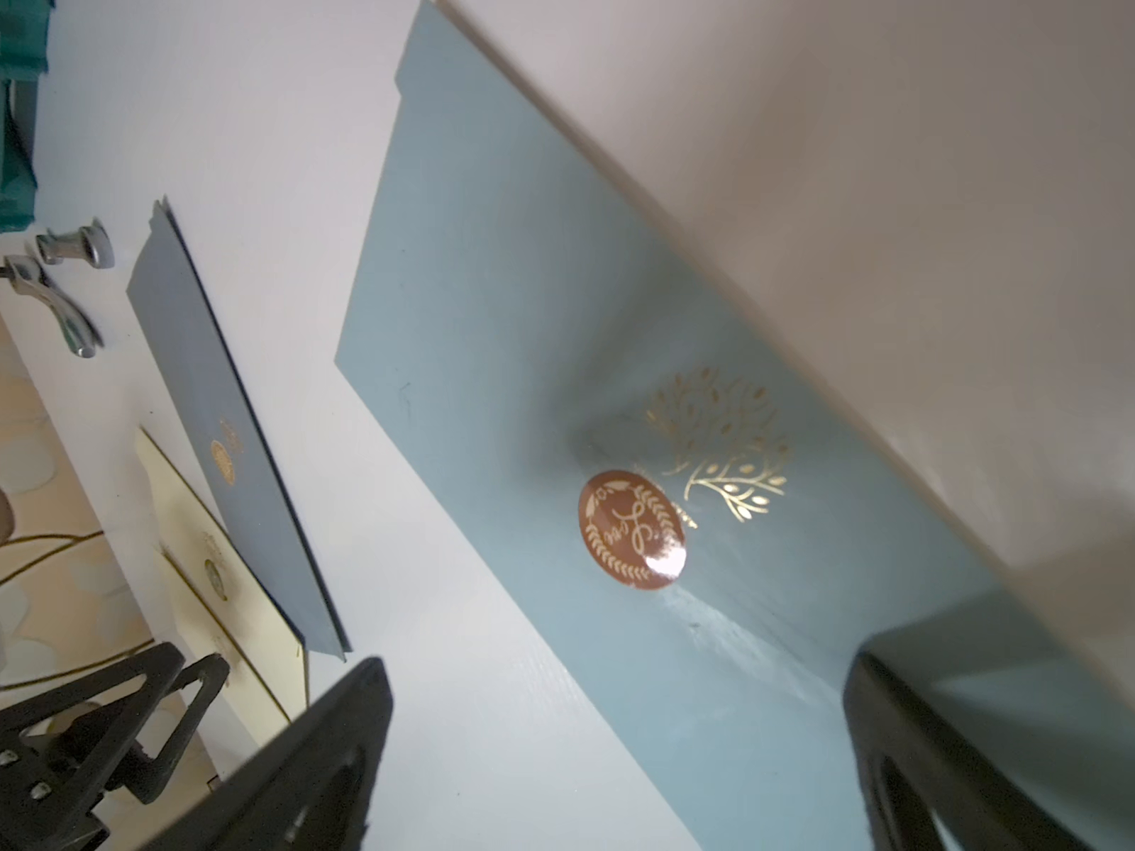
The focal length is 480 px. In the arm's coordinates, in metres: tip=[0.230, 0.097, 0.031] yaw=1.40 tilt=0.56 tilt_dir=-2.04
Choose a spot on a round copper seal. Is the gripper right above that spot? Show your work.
Round copper seal: pixel (627, 515)
Where the gripper would land: (676, 603)
Offset right in the image ≈ -0.013 m
Offset up in the image ≈ 0.019 m
Image right, in the arm's axes = (cos(yaw), sin(yaw)) = (cos(1.40), sin(1.40)) = (0.170, 0.985)
Image up, in the arm's axes = (-sin(yaw), cos(yaw)) = (-0.985, 0.170)
Move = offset right * image right + offset up * image up = -0.013 * (0.170, 0.985) + 0.019 * (-0.985, 0.170) = (-0.021, -0.010) m
Target = tip + move = (0.230, 0.097) + (-0.021, -0.010) = (0.209, 0.087) m
Length of the move = sqrt((-0.021)^2 + (-0.010)^2) = 0.023 m
Lined up (within 0.02 m)? 0.023 >= 0.02, so no
